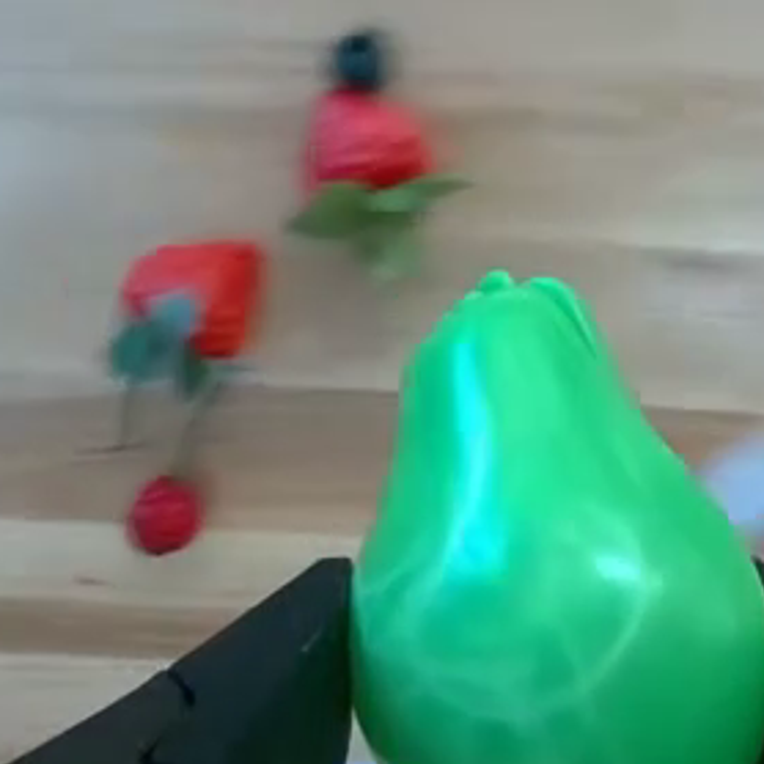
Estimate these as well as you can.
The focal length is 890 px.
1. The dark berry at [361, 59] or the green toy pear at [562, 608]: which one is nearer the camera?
green toy pear
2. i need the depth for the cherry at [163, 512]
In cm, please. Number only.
24.2
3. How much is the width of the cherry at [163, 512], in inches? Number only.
0.8
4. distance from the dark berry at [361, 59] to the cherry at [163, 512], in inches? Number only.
5.1
